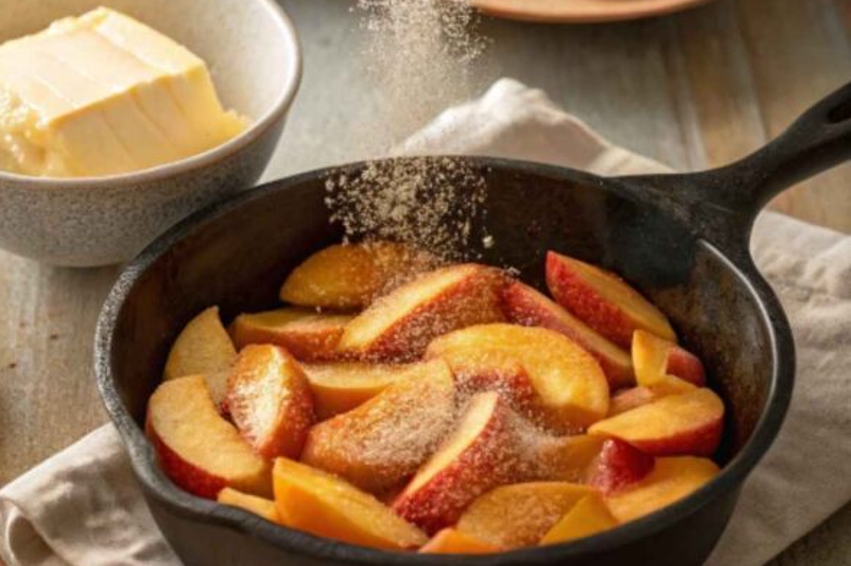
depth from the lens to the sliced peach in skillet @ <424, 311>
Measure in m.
1.004

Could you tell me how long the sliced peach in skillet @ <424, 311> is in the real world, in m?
0.062

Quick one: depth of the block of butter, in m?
1.068

